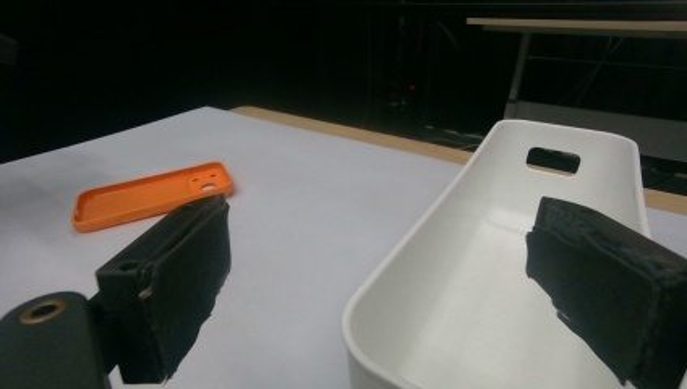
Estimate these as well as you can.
(1) What is the distance between the camera and the case @ (151, 195)?
[A] 0.214m
[B] 0.387m
[C] 0.697m
[D] 0.119m
Solution: B
(2) Quick one: depth of point (234, 60)?
[A] 3.994m
[B] 1.460m
[C] 6.606m
[D] 2.415m
Solution: B
(3) How far is point (580, 154) from where the picture was taken?
[A] 0.090m
[B] 0.523m
[C] 0.291m
[D] 0.162m
Solution: C
(4) Is point (261, 347) further back in the scene than point (407, 98)?
[A] Yes
[B] No
Solution: B
(5) What is the direct line distance between the case @ (151, 195) and point (517, 216)?
[A] 0.382m
[B] 0.691m
[C] 1.252m
Solution: A
(6) Report the depth value at point (324, 46).
[A] 2.825m
[B] 1.528m
Solution: B
(7) At what distance from the camera does point (256, 17) appear?
[A] 0.805m
[B] 2.675m
[C] 1.468m
Solution: C
(8) Estimate how far from the lens point (517, 216) is.
[A] 0.332m
[B] 0.172m
Solution: A
